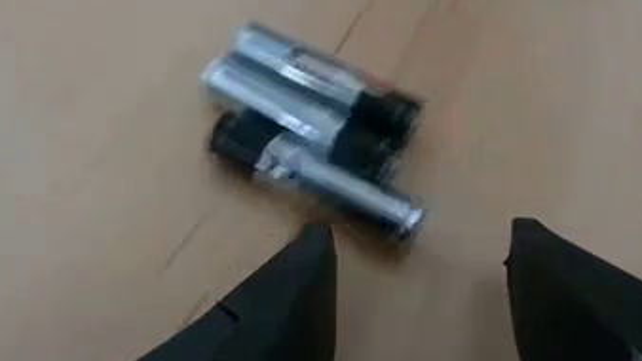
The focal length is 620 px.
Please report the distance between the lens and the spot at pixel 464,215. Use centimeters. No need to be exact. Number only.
12
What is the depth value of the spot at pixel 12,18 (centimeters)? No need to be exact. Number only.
14
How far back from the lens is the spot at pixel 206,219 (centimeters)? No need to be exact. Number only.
12
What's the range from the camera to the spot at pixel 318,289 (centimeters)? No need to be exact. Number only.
8
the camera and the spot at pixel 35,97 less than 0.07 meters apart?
No.
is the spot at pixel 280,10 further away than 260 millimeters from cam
No.
